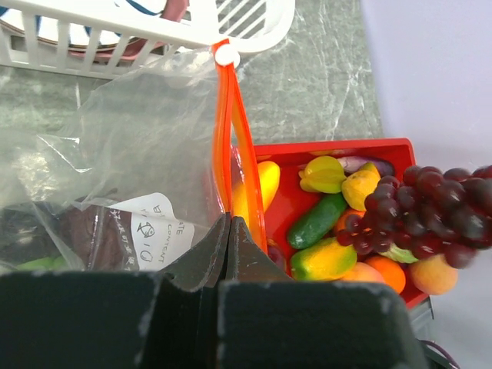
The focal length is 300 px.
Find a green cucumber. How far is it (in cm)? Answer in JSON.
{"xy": [320, 219], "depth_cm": 46.2}
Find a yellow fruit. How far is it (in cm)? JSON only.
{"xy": [361, 184], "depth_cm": 46.3}
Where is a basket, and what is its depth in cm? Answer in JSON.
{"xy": [255, 24], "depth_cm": 33.8}
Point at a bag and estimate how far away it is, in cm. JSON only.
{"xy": [65, 191], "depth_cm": 34.6}
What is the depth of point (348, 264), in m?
0.45
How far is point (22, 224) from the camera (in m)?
0.32
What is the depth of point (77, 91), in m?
0.34
